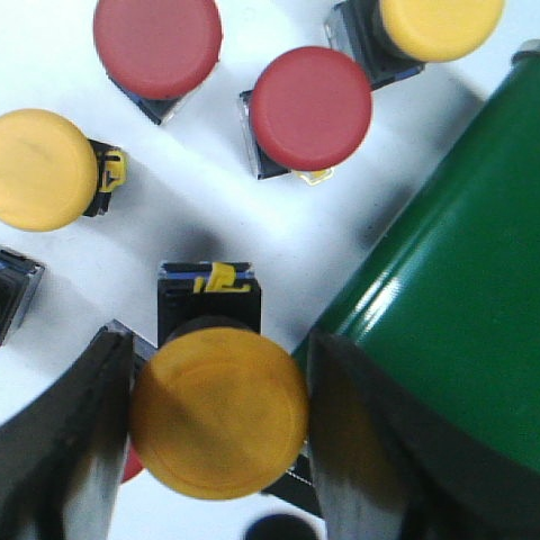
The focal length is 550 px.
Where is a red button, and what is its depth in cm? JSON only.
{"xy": [309, 106], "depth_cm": 17.1}
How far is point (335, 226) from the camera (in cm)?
25.3
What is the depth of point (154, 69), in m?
0.167
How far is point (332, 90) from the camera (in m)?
0.171
